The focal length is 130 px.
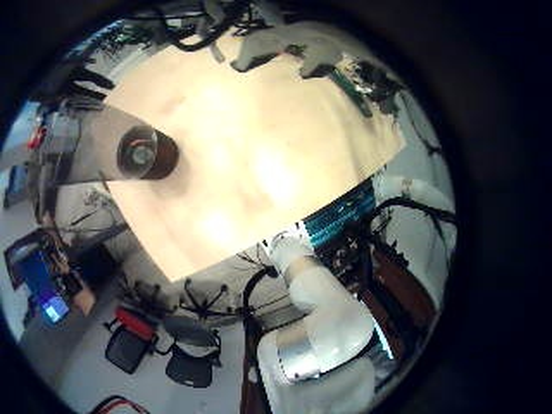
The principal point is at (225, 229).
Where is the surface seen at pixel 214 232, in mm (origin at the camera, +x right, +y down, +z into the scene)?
(-26, 7, 330)

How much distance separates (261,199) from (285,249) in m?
0.139

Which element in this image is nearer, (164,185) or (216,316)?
(164,185)

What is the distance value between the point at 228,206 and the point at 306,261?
8.33 inches

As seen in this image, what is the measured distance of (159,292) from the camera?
149.3cm

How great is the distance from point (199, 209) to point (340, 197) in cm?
43.0

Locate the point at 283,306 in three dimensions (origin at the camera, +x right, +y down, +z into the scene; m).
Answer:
(0.768, 1.001, 1.433)

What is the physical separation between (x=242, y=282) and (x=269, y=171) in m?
1.244

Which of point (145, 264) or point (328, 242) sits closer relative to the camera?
point (328, 242)

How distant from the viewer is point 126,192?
1.054 ft

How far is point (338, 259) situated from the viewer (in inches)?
16.50

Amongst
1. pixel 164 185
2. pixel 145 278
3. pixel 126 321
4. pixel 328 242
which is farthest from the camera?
pixel 145 278

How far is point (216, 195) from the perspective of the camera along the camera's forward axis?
301 mm

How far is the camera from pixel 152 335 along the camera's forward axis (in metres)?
1.115

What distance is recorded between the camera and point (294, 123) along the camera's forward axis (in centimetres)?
22.2

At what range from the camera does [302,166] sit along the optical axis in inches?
10.01

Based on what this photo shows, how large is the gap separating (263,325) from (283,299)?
16.96 inches

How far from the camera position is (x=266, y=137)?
0.244 m

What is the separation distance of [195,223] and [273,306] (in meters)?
1.639

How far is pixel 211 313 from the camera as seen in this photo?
131.1 centimetres

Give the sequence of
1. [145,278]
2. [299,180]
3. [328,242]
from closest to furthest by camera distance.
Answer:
[299,180]
[328,242]
[145,278]

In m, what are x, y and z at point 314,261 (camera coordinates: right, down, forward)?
(0.185, 0.066, 0.227)
